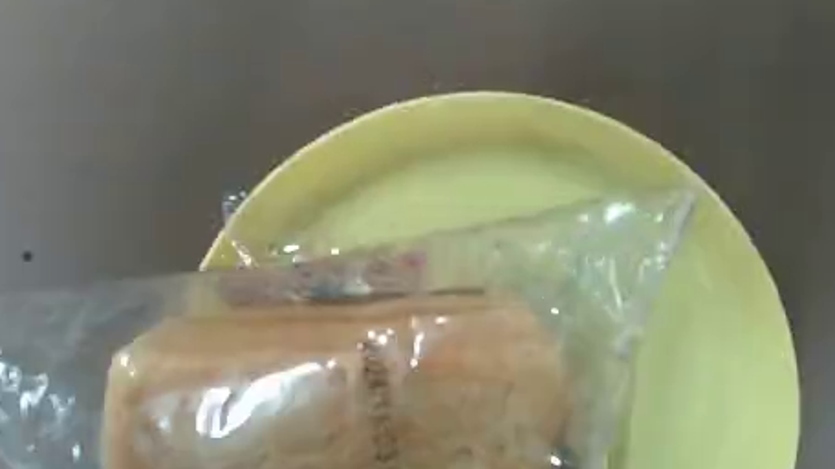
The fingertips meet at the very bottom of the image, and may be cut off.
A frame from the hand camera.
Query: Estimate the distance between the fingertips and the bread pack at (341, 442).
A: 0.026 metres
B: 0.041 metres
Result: B
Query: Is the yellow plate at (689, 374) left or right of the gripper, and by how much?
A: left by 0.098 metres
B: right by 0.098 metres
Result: B
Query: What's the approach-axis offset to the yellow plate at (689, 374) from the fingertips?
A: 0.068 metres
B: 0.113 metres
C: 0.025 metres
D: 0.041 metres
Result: A
